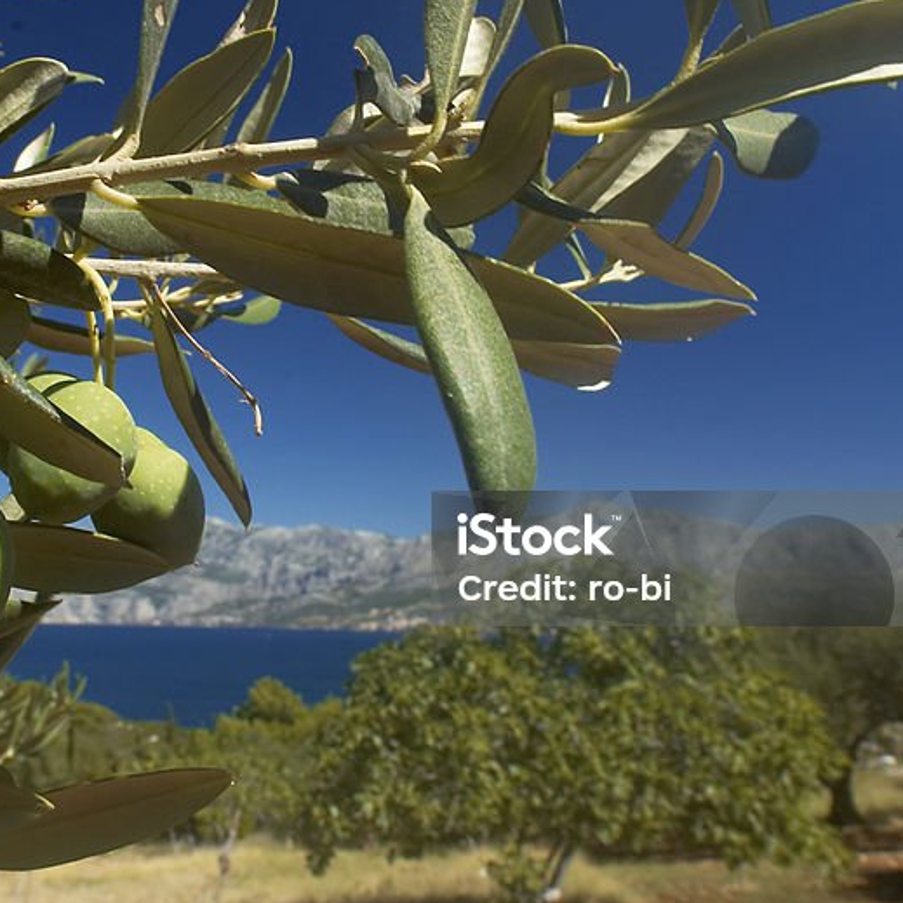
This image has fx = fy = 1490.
**Length of the olive leaf seen at (350, 267) (longest side)? Reply in plain English.**
The overall length of the olive leaf seen at (350, 267) works out to 60 millimeters.

**Camera distance of the olive leaf seen at (350, 267)? Reply in plain English.**
The distance between the lens and the olive leaf seen at (350, 267) is 181 millimeters.

